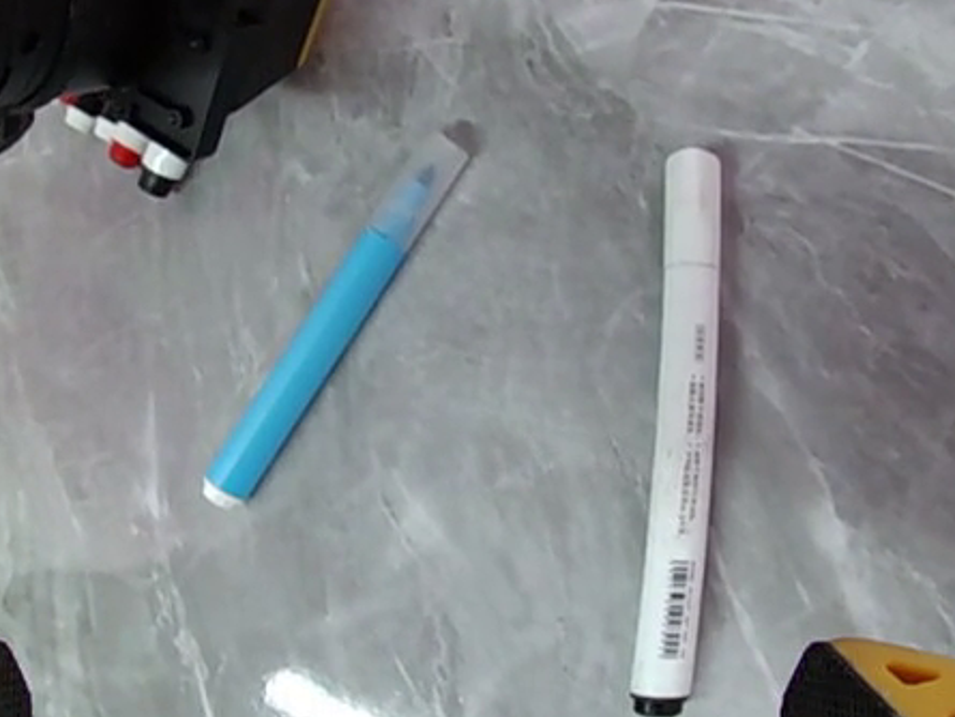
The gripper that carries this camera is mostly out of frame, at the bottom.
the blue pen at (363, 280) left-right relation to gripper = Left.
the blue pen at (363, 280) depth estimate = 27 centimeters.
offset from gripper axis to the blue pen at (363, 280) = 1 centimeter left, 5 centimeters down.
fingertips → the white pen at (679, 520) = 13 centimeters.
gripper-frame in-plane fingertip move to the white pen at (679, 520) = 6 centimeters right, 7 centimeters down.
